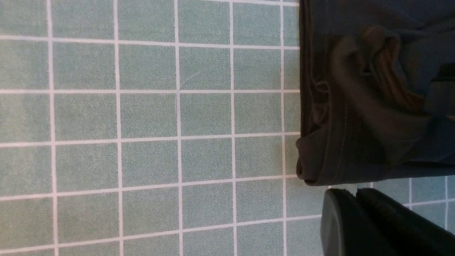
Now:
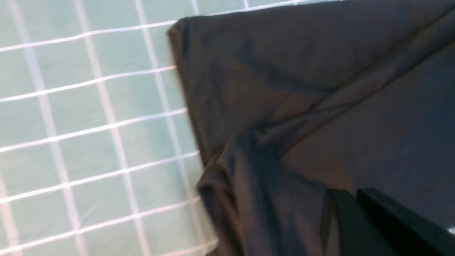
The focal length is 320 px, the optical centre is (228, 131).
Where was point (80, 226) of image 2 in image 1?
[180, 87]
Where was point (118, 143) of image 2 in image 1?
[230, 17]
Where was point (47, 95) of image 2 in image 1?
out of view
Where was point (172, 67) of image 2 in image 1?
out of view
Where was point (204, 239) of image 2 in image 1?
[286, 128]
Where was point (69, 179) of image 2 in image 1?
[179, 40]
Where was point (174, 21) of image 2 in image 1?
out of view
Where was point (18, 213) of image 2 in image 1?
[126, 59]
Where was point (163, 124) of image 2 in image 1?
[273, 11]
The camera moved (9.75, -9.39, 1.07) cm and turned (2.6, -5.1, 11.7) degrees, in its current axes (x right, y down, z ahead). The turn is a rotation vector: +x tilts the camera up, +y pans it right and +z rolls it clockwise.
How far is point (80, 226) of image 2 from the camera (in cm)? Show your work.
Match in image 1: (180, 87)
Lens distortion: small
With the camera's turn undone = (180, 87) rotated by (-2.6, 5.1, -11.7) degrees = (202, 110)
Shift in x = 202 - 80 = 122 px
Pixels from centre = 202 - 228 = -26 px
Depth = (focal length * move right - pixels from centre * move ahead) / shift = (320 * 9.75 - (-26) * 1.07) / 122 = (3120 - (-27.82)) / 122 = 3147.82 / 122 = 25.8 cm
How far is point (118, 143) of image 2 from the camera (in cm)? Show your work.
Match in image 1: (230, 17)
Lens distortion: small
With the camera's turn undone = (230, 17) rotated by (-2.6, 5.1, -11.7) degrees = (237, 32)
Shift in x = 237 - 118 = 119 px
Pixels from centre = 237 - 228 = 9 px
Depth = (focal length * move right - pixels from centre * move ahead) / shift = (320 * 9.75 - 9 * 1.07) / 119 = (3120 - 9.63) / 119 = 3110.37 / 119 = 26.1 cm
